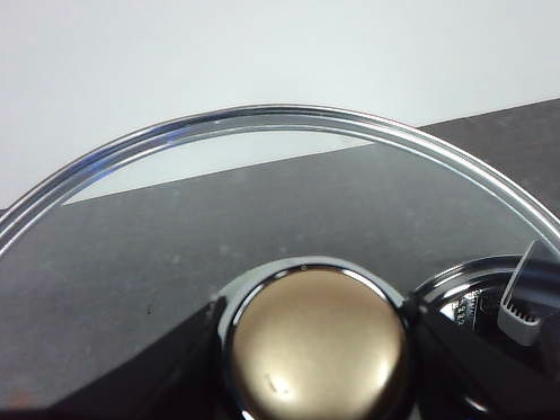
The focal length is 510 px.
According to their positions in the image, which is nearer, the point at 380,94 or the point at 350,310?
the point at 350,310

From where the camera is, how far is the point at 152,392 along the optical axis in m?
0.085

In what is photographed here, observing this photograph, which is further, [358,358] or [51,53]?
[51,53]

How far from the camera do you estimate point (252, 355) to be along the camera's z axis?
0.337ft

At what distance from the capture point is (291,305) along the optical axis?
0.351 ft

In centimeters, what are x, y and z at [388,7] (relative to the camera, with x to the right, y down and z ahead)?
(15.9, -29.8, 74.3)

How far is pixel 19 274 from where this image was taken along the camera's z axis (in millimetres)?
733

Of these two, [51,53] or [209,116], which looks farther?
[51,53]

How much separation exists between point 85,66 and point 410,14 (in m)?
0.475

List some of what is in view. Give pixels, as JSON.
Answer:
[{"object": "glass lid", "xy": [171, 219]}]

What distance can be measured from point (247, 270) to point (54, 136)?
0.372 m

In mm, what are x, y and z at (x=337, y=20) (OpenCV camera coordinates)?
(84, -278, 746)

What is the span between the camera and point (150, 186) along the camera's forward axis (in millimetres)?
865

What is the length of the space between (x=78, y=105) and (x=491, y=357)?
77.4 cm

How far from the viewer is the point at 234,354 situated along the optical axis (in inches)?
4.11

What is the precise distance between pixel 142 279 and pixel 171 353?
60.7 centimetres

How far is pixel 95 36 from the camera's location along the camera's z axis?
2.366 feet

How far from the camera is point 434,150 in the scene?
18.5 cm
